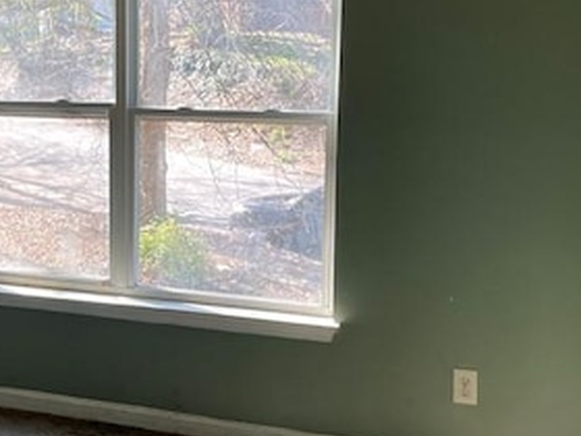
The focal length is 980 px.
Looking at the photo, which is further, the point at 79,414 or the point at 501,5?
the point at 79,414

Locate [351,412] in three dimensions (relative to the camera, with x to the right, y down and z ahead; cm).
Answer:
(19, 62, 322)

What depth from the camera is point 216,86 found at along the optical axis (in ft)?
10.6

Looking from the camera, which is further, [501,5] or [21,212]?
[21,212]

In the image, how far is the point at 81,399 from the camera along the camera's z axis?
137 inches

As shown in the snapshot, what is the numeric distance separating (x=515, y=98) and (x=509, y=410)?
0.94 m

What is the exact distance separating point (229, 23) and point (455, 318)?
118cm

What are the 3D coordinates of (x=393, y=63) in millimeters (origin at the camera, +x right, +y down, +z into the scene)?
(305, -469, 3022)

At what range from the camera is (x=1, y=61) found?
345 cm

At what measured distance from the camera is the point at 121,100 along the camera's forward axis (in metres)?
3.30

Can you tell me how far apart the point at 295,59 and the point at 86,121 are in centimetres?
78

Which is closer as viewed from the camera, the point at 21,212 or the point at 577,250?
the point at 577,250

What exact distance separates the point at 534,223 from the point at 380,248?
45 cm

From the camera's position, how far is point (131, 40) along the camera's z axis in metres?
3.27

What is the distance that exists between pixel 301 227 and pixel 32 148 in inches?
40.8

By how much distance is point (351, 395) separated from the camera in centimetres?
321

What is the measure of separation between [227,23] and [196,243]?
75cm

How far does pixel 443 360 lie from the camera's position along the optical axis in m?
3.13

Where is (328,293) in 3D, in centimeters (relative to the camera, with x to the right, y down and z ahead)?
(12, 25, 323)

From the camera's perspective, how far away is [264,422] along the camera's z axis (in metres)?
3.30

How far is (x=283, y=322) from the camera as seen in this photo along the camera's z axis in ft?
10.5
